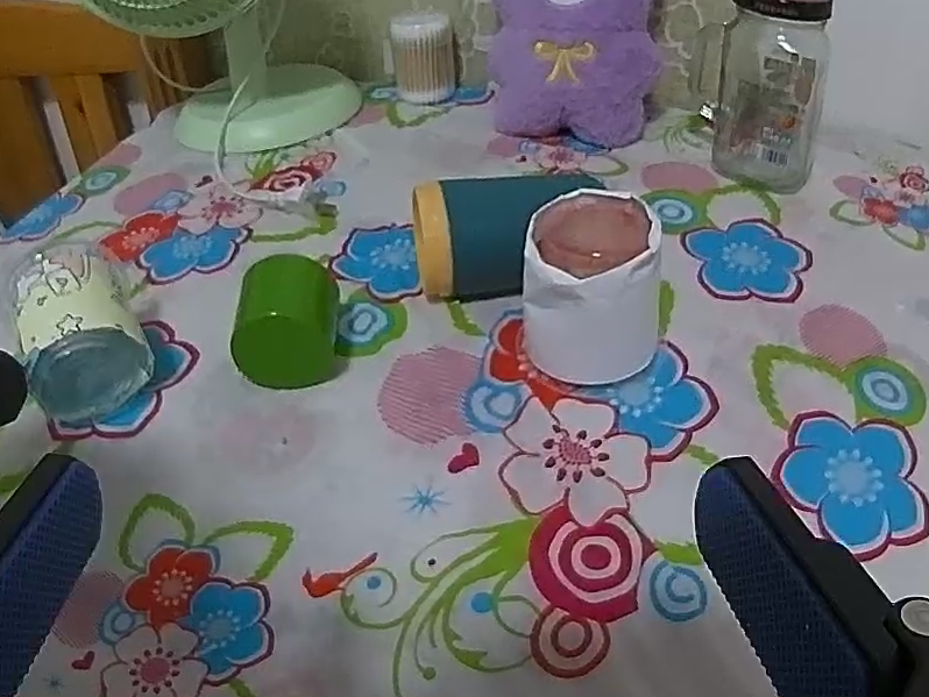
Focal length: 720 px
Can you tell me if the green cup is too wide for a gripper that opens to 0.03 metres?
yep
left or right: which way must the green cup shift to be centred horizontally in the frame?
right
